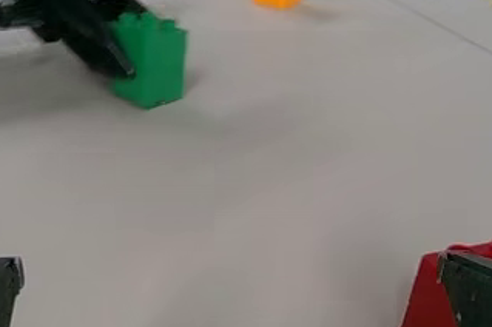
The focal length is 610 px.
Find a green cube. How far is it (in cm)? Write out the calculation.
Pixel: (150, 40)
Opposite edges: (149, 14), (149, 108)
Apparent span = 108 − 14 = 94 px
Real span ≈ 4.9 cm
Distance = focal length × real span ÷ apparent span = 610 × 4.9 ÷ 94 = 31.8 cm
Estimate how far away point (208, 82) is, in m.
0.375
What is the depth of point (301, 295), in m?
0.217
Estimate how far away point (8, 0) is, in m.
0.352
